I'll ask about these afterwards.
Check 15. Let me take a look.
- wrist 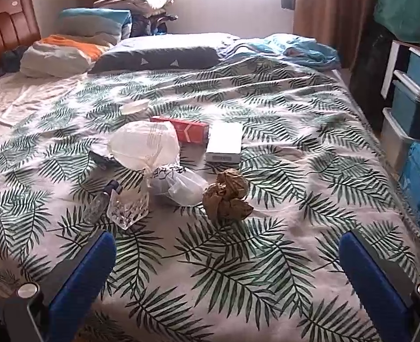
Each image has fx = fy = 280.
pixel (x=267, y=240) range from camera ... 377 mm.
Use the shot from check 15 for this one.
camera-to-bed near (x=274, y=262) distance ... 344 mm.
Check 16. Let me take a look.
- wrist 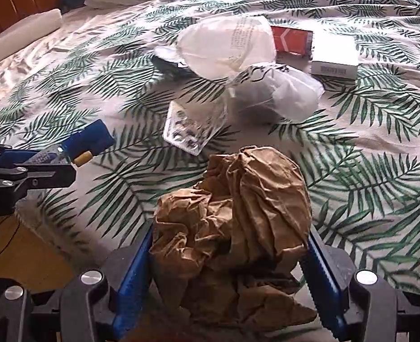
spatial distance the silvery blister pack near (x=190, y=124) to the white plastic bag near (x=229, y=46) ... 114 mm.
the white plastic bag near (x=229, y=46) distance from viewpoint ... 321 mm.
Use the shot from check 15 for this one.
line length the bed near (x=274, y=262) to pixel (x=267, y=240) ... 40 mm.
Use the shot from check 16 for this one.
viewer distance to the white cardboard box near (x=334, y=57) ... 340 mm.
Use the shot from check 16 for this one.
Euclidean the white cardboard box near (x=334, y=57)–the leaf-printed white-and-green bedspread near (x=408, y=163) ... 195 mm.
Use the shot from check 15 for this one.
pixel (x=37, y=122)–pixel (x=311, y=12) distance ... 1906 mm.
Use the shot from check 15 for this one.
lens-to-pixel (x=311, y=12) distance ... 1713 mm.
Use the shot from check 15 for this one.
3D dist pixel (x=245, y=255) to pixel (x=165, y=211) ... 147 mm.
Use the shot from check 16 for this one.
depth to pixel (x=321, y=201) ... 215 mm.
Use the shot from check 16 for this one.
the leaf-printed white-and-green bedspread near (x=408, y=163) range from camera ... 223 mm.
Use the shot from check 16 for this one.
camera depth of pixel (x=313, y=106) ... 253 mm.
